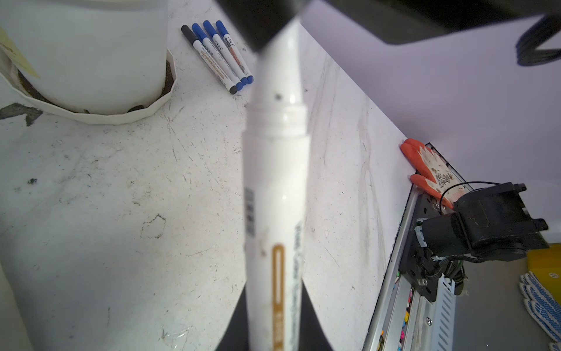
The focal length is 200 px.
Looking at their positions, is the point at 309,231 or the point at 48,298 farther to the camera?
the point at 309,231

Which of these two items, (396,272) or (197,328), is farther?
(396,272)

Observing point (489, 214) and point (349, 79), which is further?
point (349, 79)

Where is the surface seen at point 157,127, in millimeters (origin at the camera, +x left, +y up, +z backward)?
(147, 52, -247)

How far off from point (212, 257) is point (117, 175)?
0.421 ft

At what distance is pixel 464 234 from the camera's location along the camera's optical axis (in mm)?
300

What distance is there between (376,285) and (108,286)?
32.0 cm

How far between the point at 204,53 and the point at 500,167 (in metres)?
0.732

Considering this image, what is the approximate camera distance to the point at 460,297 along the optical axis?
35.0cm

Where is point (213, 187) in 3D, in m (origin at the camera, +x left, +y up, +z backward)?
(0.077, -0.018, -0.246)

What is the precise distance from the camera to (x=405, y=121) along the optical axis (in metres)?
0.564

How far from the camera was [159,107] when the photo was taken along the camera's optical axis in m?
0.254

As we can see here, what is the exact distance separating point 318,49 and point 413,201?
1.359 ft

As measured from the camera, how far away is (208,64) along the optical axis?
322 mm

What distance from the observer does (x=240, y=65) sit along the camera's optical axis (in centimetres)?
34.6

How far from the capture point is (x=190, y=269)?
0.657 feet

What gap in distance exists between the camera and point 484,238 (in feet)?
0.885
